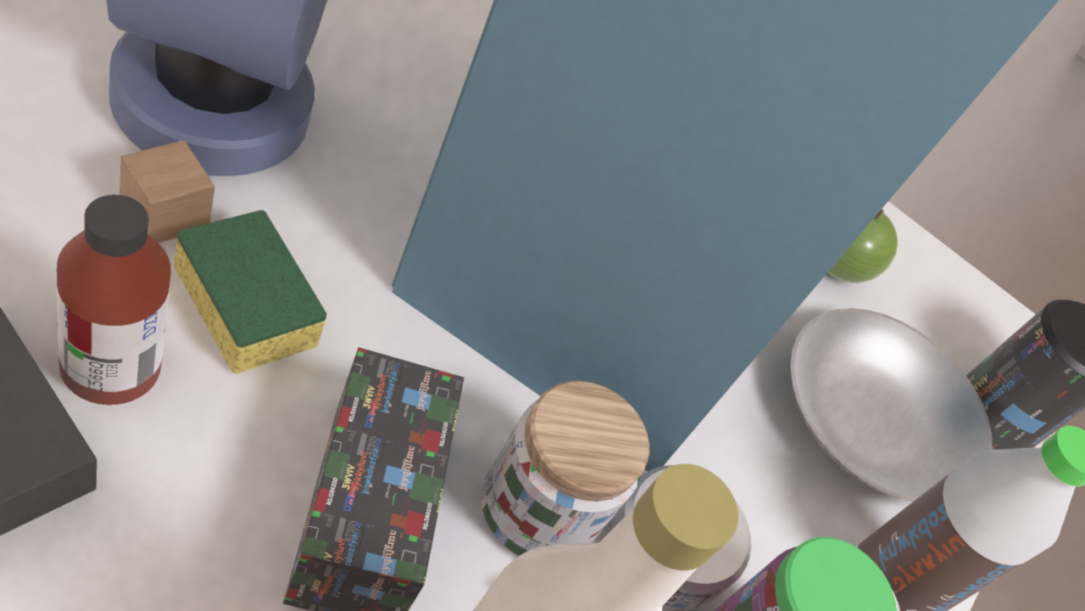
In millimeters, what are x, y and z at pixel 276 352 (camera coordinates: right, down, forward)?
(-164, 29, 673)

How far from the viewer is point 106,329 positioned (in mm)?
571

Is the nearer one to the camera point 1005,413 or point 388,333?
point 388,333

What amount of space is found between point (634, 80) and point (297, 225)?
0.305 metres

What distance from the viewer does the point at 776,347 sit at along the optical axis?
83.2 cm

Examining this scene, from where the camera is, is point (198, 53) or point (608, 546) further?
point (198, 53)

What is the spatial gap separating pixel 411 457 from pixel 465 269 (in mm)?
146

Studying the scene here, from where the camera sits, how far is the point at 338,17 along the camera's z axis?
0.893 metres

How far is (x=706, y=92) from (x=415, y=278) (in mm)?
268

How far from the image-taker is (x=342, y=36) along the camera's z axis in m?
0.881

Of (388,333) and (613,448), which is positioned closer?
(613,448)

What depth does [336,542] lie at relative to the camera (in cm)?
55.2

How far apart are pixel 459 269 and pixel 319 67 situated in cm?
25.6

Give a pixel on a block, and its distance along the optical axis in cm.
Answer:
(168, 188), 68.1 cm

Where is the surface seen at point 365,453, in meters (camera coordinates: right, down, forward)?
(-0.095, 0.080, 0.587)

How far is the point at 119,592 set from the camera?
0.570 m

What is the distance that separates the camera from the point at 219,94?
0.728 metres

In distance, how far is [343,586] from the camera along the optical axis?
1.862ft
